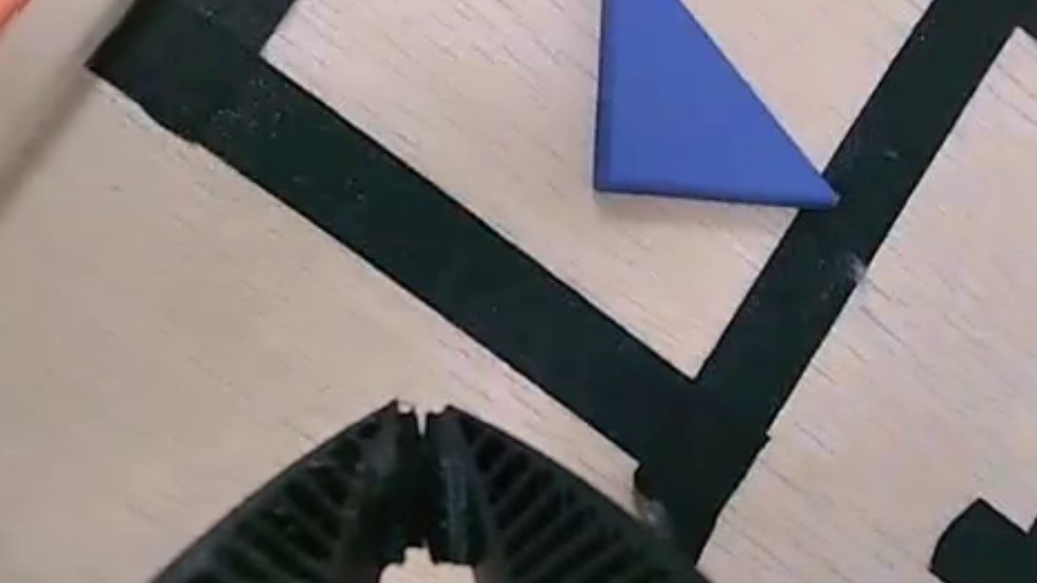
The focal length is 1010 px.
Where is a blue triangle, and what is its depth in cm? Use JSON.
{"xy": [684, 92], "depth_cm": 18.7}
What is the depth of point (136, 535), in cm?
17.2
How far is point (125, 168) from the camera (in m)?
0.173
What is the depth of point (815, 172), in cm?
19.2
